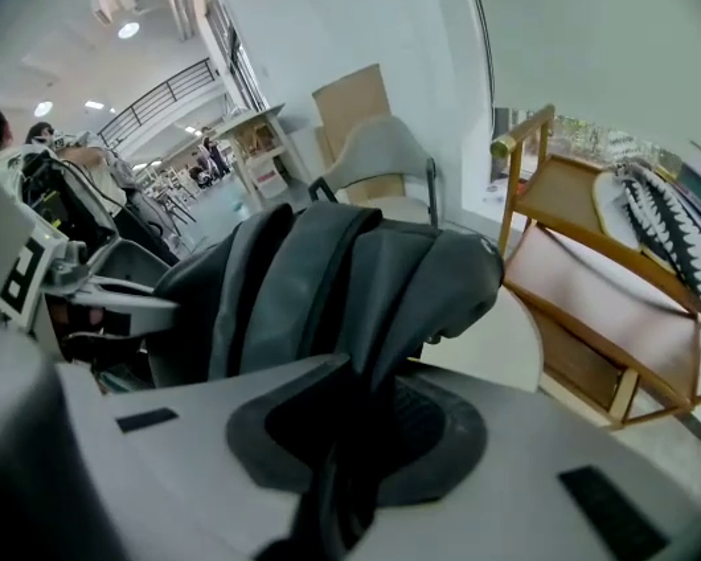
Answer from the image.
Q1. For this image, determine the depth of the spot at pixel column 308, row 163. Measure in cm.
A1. 142.1 cm

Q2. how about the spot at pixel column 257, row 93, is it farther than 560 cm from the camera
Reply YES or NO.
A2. NO

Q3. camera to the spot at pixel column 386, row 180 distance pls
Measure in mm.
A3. 984 mm

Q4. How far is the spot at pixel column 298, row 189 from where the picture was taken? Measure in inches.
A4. 70.0 in

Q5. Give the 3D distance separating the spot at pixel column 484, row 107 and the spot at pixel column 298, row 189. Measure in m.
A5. 1.669 m

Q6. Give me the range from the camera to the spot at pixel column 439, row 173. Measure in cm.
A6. 68.0 cm

